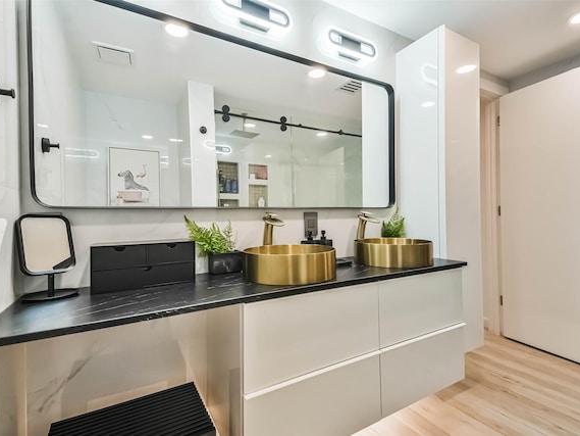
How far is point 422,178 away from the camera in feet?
6.02

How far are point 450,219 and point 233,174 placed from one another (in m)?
1.27

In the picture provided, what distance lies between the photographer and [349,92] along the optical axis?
1.74 m

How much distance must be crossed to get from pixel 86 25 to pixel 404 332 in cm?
175

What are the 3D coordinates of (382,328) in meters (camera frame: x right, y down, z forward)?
(0.38, 0.45, 1.21)

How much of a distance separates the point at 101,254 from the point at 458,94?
1995 mm

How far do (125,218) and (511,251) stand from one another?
281cm

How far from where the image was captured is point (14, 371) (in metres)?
0.97

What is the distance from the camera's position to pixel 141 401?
3.55 feet

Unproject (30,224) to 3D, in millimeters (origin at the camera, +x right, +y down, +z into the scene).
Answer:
(-822, 19, 964)

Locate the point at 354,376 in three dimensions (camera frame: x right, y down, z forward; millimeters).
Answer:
(245, 600, 1130)

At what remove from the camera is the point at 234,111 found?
140cm

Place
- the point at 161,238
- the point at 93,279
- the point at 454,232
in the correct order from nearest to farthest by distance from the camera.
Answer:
the point at 93,279 < the point at 161,238 < the point at 454,232

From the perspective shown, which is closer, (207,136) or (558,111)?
(207,136)

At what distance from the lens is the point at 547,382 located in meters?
1.83

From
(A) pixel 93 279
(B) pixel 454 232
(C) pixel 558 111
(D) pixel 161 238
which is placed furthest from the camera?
(C) pixel 558 111

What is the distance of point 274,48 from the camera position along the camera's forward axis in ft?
4.95

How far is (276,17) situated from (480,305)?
210 centimetres

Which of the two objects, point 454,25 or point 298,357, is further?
point 454,25

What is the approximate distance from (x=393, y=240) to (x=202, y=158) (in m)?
1.15

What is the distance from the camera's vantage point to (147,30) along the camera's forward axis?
3.98ft

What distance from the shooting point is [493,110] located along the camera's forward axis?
2.57 meters

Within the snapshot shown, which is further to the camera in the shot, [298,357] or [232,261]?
[232,261]
